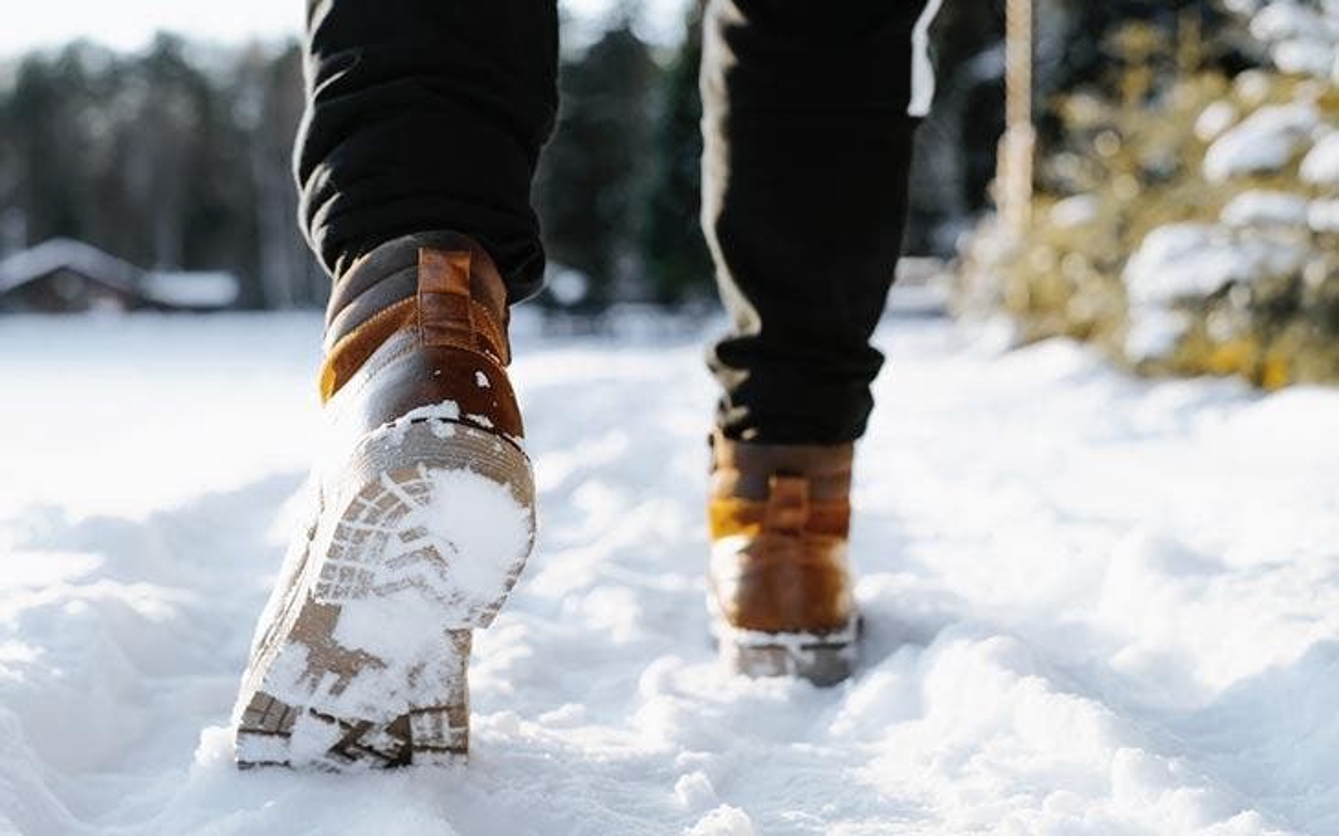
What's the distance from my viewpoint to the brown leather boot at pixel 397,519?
100.6cm

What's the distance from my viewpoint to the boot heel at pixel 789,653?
133.7cm

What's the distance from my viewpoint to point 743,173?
138.6cm

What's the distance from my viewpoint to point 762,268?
137.5cm

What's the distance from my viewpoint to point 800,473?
135.6cm

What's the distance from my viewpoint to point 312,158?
112.1cm

